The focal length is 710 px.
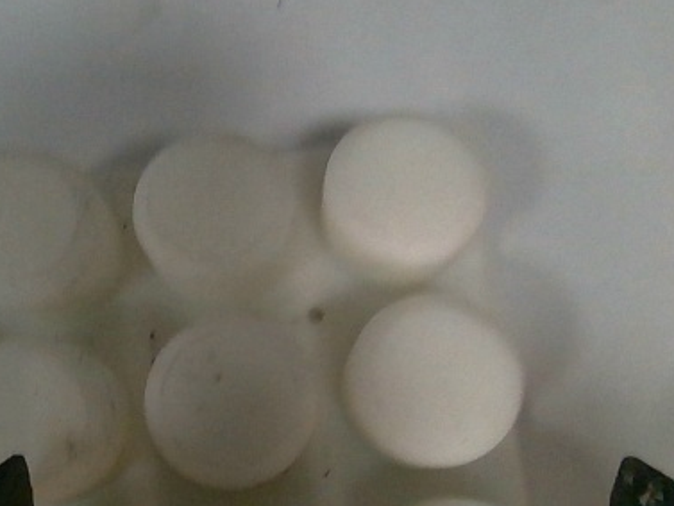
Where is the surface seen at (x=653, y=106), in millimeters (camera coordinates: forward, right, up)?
(147, 60, 28)

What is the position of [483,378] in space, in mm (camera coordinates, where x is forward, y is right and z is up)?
(115, 23, -20)

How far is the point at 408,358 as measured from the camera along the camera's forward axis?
11.5 centimetres

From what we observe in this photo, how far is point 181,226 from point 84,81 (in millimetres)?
46

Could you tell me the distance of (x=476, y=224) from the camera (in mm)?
129

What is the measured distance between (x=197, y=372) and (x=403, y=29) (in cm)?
8.3

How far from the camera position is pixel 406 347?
0.379 feet

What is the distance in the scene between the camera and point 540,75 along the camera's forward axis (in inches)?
5.83

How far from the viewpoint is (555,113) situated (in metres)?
0.14

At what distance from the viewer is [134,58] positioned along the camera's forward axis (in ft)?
0.47

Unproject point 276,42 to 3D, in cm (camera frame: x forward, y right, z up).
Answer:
(14.7, -1.3, 4.2)

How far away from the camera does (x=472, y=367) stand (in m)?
0.12

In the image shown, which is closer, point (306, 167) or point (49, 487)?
point (49, 487)

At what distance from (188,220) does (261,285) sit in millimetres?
18

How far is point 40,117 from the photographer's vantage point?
138 millimetres

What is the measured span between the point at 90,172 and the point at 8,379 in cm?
4.6

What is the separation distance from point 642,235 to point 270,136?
71 mm

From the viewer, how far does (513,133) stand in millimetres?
143

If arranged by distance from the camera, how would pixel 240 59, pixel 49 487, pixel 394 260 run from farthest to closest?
pixel 240 59 > pixel 394 260 > pixel 49 487

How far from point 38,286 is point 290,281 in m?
0.04

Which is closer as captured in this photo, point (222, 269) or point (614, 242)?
point (222, 269)

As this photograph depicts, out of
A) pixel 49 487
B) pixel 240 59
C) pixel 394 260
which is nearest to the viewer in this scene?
pixel 49 487

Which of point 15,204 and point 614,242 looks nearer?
point 15,204
